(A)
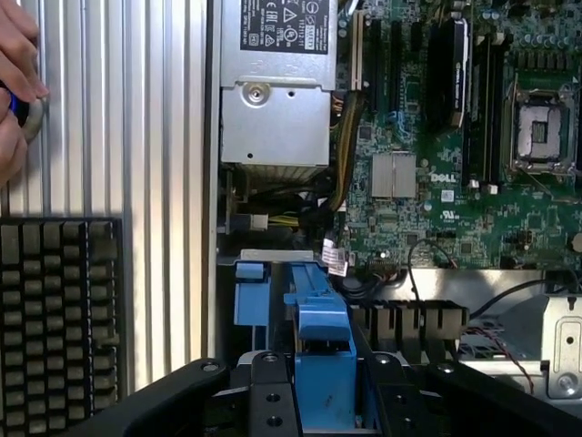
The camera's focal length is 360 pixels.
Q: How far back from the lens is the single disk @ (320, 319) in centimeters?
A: about 12.3 centimeters
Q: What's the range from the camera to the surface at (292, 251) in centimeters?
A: about 22.1 centimeters
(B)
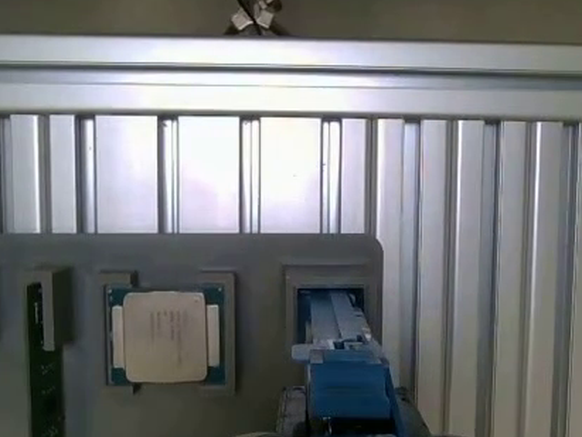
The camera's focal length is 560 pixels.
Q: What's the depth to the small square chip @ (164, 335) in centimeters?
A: about 25.1 centimeters
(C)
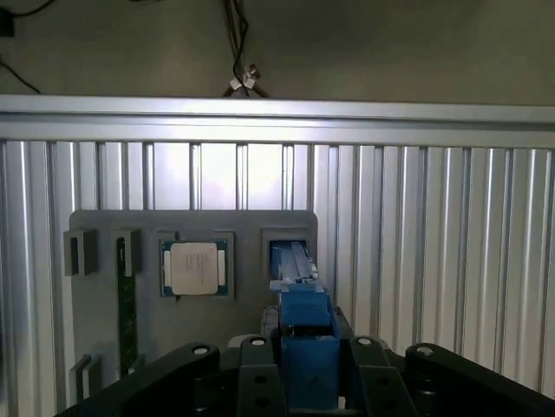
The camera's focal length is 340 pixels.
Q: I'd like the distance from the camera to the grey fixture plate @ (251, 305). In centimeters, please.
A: about 29.2 centimeters
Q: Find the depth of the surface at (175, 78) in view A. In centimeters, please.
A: about 36.9 centimeters
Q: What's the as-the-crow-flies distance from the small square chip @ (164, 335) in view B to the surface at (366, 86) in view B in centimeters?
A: about 15.2 centimeters
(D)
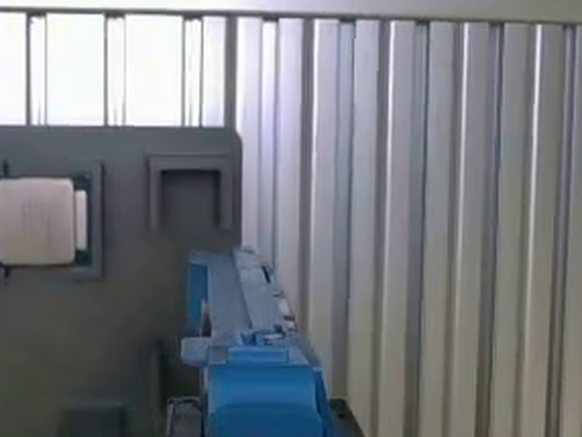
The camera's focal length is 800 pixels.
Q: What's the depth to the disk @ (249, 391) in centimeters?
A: about 12.7 centimeters
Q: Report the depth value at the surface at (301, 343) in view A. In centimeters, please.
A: about 12.1 centimeters
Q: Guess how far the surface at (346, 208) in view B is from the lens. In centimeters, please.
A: about 27.5 centimeters
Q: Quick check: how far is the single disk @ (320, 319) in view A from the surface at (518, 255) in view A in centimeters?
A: about 33.9 centimeters
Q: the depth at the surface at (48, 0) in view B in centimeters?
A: about 108.8 centimeters
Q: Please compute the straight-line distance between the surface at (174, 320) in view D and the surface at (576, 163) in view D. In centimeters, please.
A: about 23.1 centimeters
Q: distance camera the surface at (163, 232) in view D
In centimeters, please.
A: about 40.2 centimeters
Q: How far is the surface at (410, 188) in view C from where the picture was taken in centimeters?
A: about 30.3 centimeters
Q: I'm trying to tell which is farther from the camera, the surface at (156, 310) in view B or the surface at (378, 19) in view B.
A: the surface at (378, 19) in view B
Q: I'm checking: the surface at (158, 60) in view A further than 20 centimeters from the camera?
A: yes
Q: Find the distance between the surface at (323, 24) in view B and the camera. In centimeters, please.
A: about 110.1 centimeters
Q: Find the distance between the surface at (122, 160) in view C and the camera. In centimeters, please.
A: about 28.6 centimeters
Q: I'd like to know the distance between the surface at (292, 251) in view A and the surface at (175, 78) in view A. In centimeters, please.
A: about 25.4 centimeters
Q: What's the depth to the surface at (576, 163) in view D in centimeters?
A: about 44.8 centimeters
